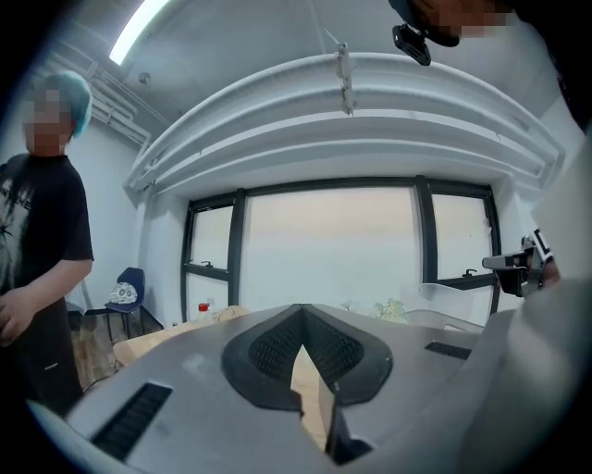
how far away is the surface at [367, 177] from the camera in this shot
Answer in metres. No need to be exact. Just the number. 1.01
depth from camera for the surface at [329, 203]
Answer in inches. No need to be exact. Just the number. 44
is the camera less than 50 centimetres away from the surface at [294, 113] No
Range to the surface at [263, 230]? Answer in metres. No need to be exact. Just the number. 1.26
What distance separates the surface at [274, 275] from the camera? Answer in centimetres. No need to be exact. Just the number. 117
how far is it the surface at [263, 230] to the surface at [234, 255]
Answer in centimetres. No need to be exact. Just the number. 36
